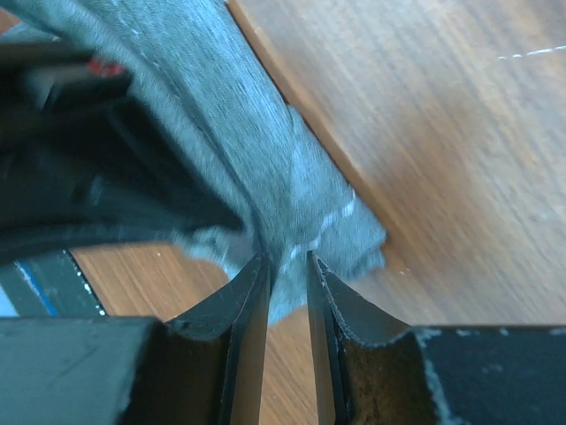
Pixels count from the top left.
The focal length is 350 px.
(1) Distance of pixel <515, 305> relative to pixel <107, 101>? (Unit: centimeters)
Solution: approximately 20.5cm
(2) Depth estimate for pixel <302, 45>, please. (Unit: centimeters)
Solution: approximately 17.4cm
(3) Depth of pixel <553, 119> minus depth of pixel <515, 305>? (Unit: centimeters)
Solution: approximately -2.2cm
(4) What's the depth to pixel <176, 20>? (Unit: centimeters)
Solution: approximately 18.3cm
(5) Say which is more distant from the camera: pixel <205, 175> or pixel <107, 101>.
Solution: pixel <205, 175>
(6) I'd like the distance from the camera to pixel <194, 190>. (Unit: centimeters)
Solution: approximately 17.0cm
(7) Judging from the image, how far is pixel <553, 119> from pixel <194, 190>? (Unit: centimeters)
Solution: approximately 16.0cm
